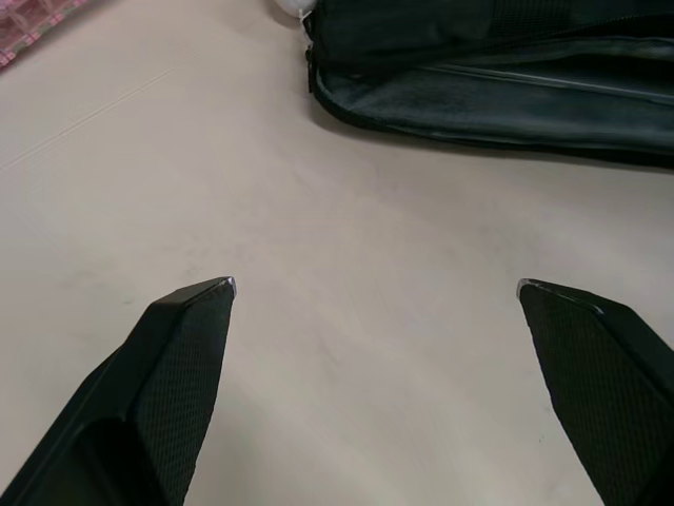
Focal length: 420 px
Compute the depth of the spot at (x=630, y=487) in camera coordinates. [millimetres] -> Approx. 64mm
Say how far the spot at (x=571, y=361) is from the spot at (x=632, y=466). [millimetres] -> Approx. 21mm
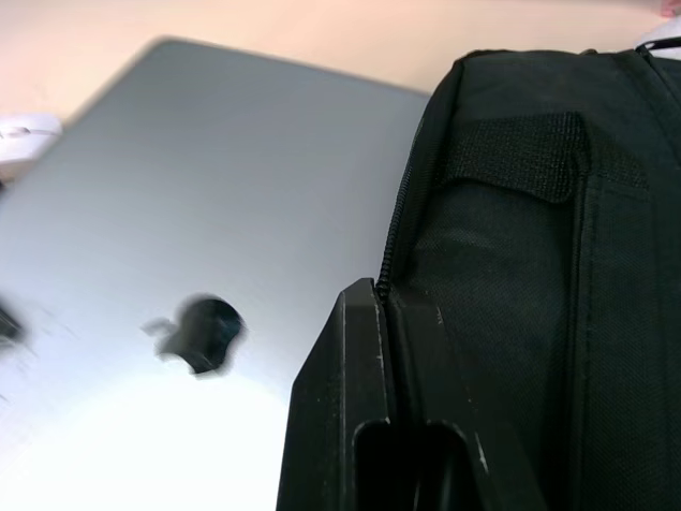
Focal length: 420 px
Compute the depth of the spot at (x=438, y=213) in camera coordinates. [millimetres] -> Approx. 127mm
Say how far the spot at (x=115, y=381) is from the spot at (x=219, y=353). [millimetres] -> Approx. 34mm
